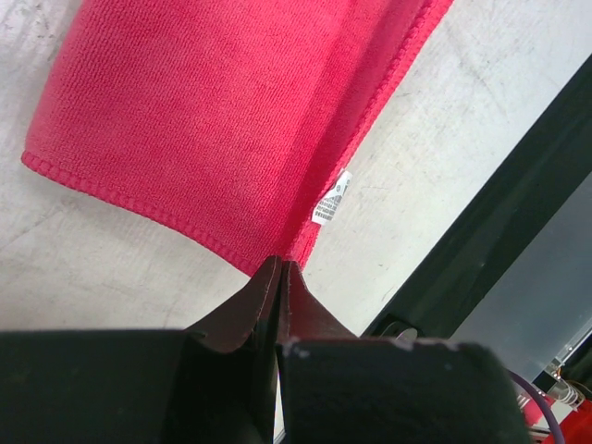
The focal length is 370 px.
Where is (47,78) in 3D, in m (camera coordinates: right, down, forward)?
(-0.098, -0.059, 0.143)

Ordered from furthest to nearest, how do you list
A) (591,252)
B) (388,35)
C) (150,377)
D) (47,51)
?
(591,252) → (388,35) → (47,51) → (150,377)

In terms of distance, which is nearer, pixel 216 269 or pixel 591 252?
pixel 216 269

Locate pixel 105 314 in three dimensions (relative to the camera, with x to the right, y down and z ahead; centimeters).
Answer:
(-10.6, 5.0, 20.3)

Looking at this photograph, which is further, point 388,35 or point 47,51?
point 388,35

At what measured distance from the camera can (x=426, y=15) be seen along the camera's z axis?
0.501 ft

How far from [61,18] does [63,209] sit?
8.0cm

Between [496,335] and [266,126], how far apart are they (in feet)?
1.455

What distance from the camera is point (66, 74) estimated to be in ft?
0.441

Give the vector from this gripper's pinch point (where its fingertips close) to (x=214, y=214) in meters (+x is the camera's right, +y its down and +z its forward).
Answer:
(-0.032, -0.023, 0.018)

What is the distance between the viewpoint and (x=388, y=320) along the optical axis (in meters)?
0.332

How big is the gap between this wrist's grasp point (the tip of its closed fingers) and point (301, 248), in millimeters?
16

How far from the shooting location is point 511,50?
0.247m

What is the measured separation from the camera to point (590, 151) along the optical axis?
355 millimetres

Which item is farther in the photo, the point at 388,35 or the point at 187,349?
the point at 388,35

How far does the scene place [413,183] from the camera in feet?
0.869

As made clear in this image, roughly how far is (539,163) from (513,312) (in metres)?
0.217

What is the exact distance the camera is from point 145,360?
0.032 meters

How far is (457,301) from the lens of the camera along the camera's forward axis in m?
0.373

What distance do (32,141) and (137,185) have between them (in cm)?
4.1

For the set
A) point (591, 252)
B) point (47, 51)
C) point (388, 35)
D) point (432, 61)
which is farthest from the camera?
point (591, 252)

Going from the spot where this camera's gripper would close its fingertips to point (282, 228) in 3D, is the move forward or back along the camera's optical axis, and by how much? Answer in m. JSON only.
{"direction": "forward", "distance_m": 0.021}

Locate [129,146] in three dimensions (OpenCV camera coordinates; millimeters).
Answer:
(-68, -33, 150)

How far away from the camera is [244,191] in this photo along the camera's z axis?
16.7 centimetres

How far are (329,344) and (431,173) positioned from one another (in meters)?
0.259

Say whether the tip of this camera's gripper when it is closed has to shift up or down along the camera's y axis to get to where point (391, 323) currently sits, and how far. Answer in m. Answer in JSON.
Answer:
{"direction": "down", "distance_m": 0.071}
